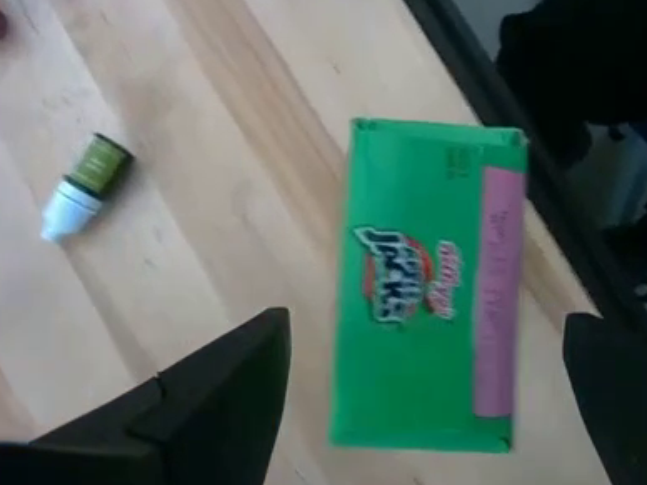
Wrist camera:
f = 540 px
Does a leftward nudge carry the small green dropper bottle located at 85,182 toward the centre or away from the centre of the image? away from the centre
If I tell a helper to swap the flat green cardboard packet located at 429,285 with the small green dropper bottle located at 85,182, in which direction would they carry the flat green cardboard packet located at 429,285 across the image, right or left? left
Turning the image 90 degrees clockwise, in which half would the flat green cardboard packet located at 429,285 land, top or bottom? bottom
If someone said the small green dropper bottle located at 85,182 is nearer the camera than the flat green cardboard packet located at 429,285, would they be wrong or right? wrong
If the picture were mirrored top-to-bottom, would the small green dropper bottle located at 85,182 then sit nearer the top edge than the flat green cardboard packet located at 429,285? no
